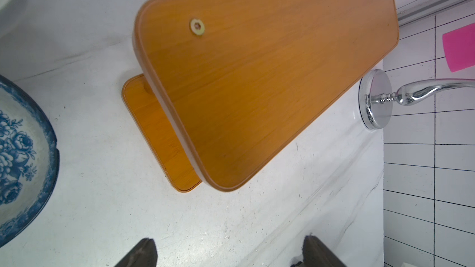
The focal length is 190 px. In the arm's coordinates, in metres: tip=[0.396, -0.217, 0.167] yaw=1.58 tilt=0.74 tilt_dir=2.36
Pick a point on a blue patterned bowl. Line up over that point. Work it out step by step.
Blue patterned bowl: at (1, 140)
Where the gripper would land: (154, 187)
Error right in the picture ≈ -0.119 m
Error up in the picture ≈ 0.051 m
Picture right, in the arm's axes = (cos(yaw), sin(yaw)) = (cos(1.58), sin(1.58)) = (-0.009, 1.000)
Picture up, in the arm's axes = (-sin(yaw), cos(yaw)) = (-1.000, -0.009)
Move = error right × picture right + error up × picture up = -0.119 × (-0.009, 1.000) + 0.051 × (-1.000, -0.009) = (-0.050, -0.119) m
Goal = tip + move = (0.396, -0.217) + (-0.050, -0.119) = (0.346, -0.336) m
Length of the move = √((-0.050)² + (-0.119)²) = 0.129 m
Lined up before the move (within 0.02 m)? 0.129 ≥ 0.02, so no
